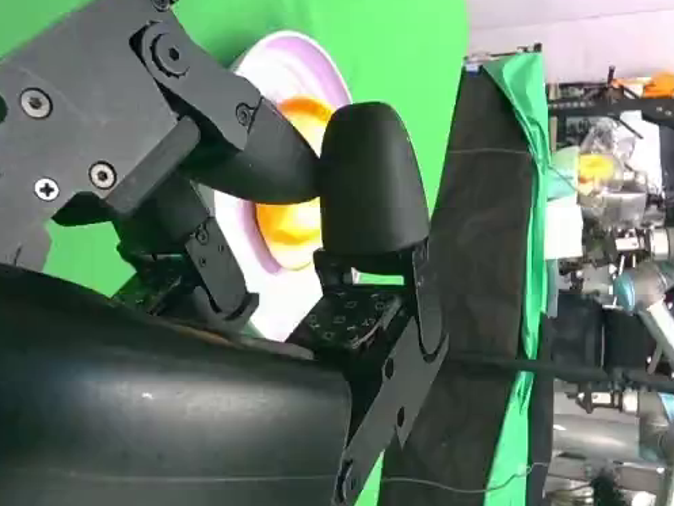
How much distance separates the camera from the surface at (311, 84)?
A. 360 mm
B. 109 mm
C. 60 mm
D. 198 mm
=> A.
How much distance separates the camera from the surface at (571, 220)?
A. 813 mm
B. 564 mm
C. 1172 mm
D. 391 mm
=> C.
How much distance separates the camera from the surface at (267, 253)?
A. 330 mm
B. 600 mm
=> A.
